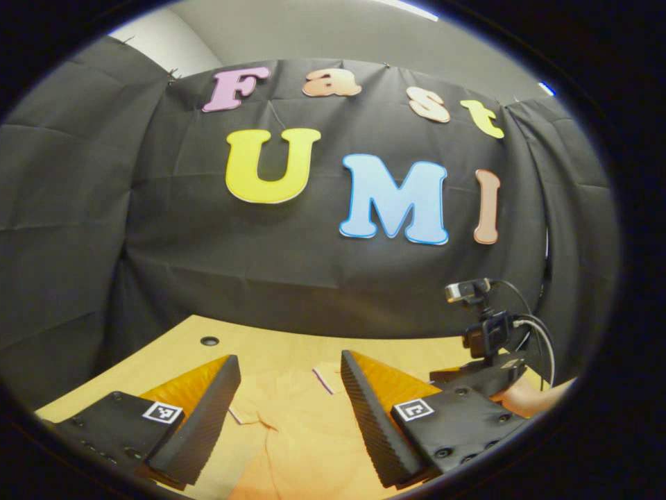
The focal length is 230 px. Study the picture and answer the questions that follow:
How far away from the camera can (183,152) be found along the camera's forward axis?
665 millimetres

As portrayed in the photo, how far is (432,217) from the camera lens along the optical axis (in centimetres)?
69.8

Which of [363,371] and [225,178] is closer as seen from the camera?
[363,371]

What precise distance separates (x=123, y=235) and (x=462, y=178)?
1428 mm

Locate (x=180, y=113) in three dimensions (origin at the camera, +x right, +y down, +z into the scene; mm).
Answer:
(-651, -742, 655)

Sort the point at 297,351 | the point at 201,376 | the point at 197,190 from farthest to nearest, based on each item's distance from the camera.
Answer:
1. the point at 197,190
2. the point at 297,351
3. the point at 201,376

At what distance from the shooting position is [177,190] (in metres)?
0.67

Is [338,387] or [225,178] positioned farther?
[225,178]

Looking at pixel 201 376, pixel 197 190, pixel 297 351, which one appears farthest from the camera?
pixel 197 190

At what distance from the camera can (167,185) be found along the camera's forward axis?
663 mm

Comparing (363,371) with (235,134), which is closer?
(363,371)

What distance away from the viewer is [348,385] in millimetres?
117

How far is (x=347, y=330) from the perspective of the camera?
0.72m

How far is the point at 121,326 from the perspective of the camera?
604 millimetres

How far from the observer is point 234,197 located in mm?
679

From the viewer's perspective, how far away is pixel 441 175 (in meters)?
0.69

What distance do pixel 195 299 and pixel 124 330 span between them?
0.50 m

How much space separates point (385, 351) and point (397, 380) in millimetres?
603

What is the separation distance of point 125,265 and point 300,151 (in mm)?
923

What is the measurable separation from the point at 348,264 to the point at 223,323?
481 millimetres

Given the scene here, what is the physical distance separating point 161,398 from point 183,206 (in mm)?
820

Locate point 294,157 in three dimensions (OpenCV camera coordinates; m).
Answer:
(-0.118, -0.356, 0.688)

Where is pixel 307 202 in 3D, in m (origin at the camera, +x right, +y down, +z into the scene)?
(-0.077, -0.173, 0.692)
